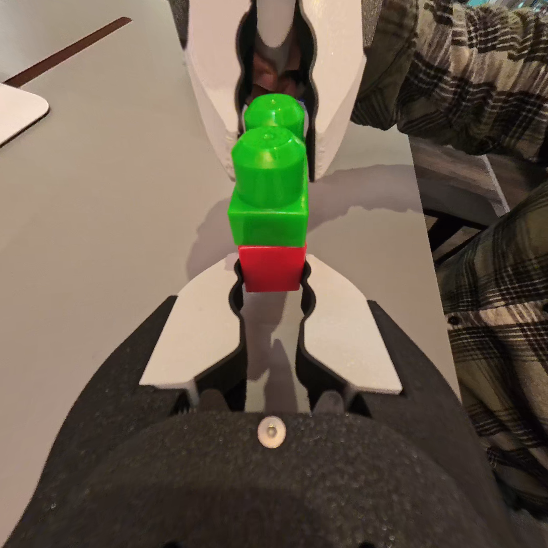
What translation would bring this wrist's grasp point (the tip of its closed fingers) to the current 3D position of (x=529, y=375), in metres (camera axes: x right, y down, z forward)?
(0.276, 0.120, 0.105)

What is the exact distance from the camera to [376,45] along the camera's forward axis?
192mm

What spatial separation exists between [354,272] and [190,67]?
23.0 cm

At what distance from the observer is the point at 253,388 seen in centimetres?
19.0

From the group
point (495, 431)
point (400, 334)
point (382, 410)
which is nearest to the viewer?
point (382, 410)

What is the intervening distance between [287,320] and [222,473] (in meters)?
0.182

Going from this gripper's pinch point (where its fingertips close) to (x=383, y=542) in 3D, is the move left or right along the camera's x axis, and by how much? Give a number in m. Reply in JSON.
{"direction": "right", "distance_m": 0.018}

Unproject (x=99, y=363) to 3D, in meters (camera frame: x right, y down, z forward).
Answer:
(-0.133, 0.068, 0.176)

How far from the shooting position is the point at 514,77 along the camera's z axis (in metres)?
0.235

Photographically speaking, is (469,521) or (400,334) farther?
(400,334)

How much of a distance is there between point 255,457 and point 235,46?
0.146 meters

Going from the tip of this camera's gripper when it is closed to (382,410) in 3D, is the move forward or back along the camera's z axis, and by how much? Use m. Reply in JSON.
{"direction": "back", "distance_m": 0.086}

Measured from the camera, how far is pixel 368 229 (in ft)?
1.006

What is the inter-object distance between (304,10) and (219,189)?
7.97 inches

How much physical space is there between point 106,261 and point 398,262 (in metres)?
0.322

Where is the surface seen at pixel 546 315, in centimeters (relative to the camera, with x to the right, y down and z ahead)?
(29.5, 4.5, 24.9)

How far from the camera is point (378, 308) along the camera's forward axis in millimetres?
89

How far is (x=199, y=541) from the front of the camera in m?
0.036

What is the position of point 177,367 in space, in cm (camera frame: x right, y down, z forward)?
(-2.8, 2.7, 6.6)

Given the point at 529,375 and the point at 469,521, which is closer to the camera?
the point at 469,521

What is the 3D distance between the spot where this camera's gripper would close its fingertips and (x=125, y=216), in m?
0.189

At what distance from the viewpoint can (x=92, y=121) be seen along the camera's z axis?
29.5 cm

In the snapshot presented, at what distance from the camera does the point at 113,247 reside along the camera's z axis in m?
0.222

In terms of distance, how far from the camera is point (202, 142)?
12.61 inches

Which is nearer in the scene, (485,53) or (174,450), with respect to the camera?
(174,450)

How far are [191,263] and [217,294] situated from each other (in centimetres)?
15.1

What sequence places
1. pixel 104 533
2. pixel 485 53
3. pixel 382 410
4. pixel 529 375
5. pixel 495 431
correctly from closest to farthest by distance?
pixel 104 533, pixel 382 410, pixel 485 53, pixel 529 375, pixel 495 431
